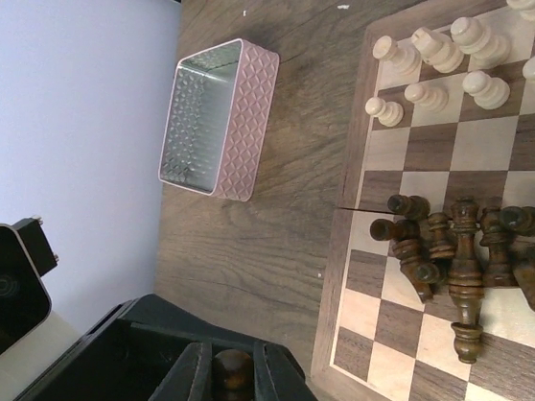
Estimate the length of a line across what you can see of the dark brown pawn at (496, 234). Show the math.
Actual size ≈ 4.1 cm
Edge pixels: (494, 206), (500, 286)
Size in the image = √((500 - 494)² + (286 - 206)²) = 80 px
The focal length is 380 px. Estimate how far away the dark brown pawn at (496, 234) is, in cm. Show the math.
Depth = focal length · actual size / size in the image = 380 · 4.1 / 80 = 19.5 cm
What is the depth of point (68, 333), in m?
0.157
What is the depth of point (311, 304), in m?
0.343
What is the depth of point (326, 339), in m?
0.293
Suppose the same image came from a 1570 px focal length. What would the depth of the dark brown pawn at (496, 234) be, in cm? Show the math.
Depth = focal length · actual size / size in the image = 1570 · 4.1 / 80 = 80.5 cm
